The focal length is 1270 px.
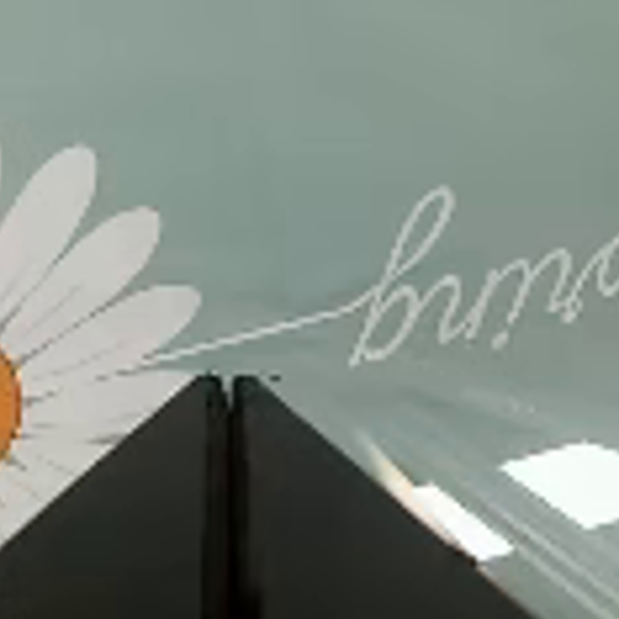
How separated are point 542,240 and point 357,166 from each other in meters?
0.052

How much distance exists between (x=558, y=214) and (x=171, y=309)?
0.313 feet

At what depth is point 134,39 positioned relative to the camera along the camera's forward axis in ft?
0.811

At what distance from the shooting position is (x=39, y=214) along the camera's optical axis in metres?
0.248

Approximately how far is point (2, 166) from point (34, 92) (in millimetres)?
16

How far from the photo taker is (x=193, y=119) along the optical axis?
0.257m

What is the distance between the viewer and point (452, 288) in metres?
0.292

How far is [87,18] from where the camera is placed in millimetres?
242

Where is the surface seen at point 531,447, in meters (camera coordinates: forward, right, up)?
(0.313, 0.054, -0.033)

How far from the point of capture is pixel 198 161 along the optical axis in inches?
10.21

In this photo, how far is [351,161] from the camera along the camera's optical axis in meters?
0.274

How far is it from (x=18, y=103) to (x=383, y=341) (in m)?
0.099

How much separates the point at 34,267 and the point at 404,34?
0.305ft

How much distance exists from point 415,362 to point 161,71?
91 mm

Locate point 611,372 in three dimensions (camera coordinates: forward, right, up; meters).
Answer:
(0.317, 0.074, -0.015)

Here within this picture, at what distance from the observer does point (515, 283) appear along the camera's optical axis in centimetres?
29.9

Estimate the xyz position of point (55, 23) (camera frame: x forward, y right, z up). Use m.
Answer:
(0.240, -0.049, 0.055)

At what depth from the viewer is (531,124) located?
29.0 centimetres
